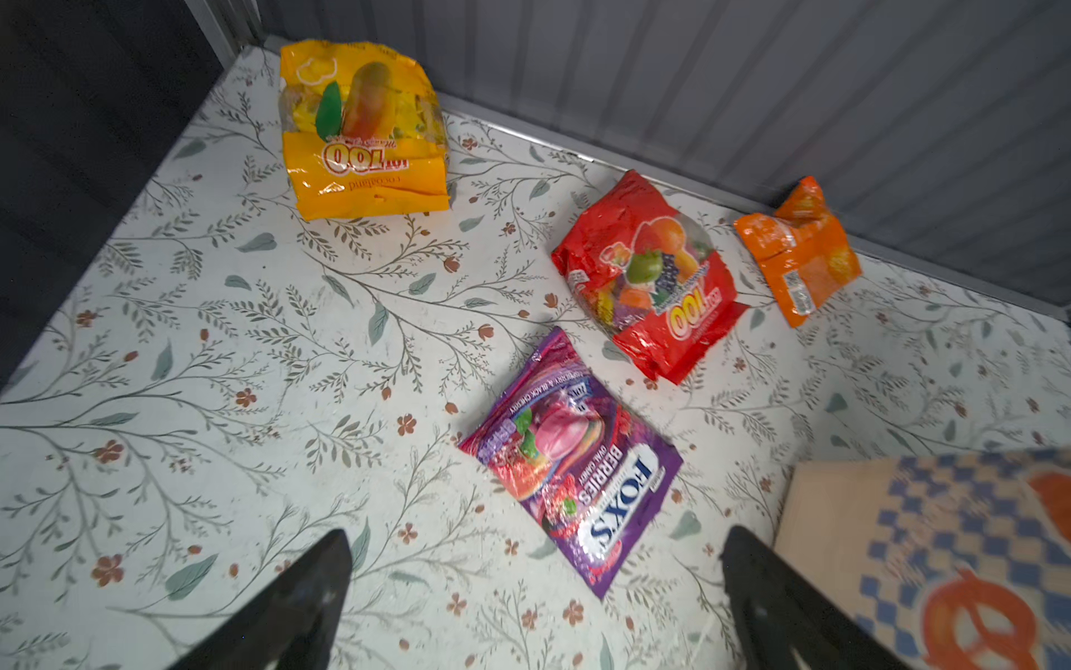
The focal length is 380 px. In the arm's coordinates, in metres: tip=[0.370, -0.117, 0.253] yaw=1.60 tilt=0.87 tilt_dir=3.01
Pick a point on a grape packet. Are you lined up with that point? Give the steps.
Grape packet: at (589, 468)
Where the gripper would land if lowered vertically: (478, 516)
Offset right in the image ≈ 0.088 m
Offset up in the image ≈ 0.033 m
Image right, in the arm's axes = (cos(yaw), sin(yaw)) = (cos(1.60), sin(1.60)) = (-0.029, 1.000)
Image up, in the arm's axes = (-sin(yaw), cos(yaw)) = (-1.000, -0.029)
Move = offset right × image right + offset up × image up = 0.088 × (-0.029, 1.000) + 0.033 × (-1.000, -0.029) = (-0.036, 0.087) m
Target = tip + move = (0.370, -0.117) + (-0.036, 0.087) = (0.334, -0.030) m
Length of the move = √((-0.036)² + 0.087²) = 0.094 m
Lined up (within 0.02 m)? 0.094 ≥ 0.02, so no
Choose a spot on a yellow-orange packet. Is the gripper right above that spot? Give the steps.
Yellow-orange packet: at (358, 103)
Where the gripper would land if lowered vertically: (478, 516)
Offset right in the image ≈ -0.129 m
Offset up in the image ≈ 0.328 m
Image right, in the arm's axes = (cos(yaw), sin(yaw)) = (cos(1.60), sin(1.60)) = (-0.029, 1.000)
Image up, in the arm's axes = (-sin(yaw), cos(yaw)) = (-1.000, -0.029)
Move = offset right × image right + offset up × image up = -0.129 × (-0.029, 1.000) + 0.328 × (-1.000, -0.029) = (-0.324, -0.139) m
Target = tip + move = (0.370, -0.117) + (-0.324, -0.139) = (0.046, -0.256) m
Length of the move = √((-0.324)² + (-0.139)²) = 0.353 m
Lined up (within 0.02 m)? 0.353 ≥ 0.02, so no
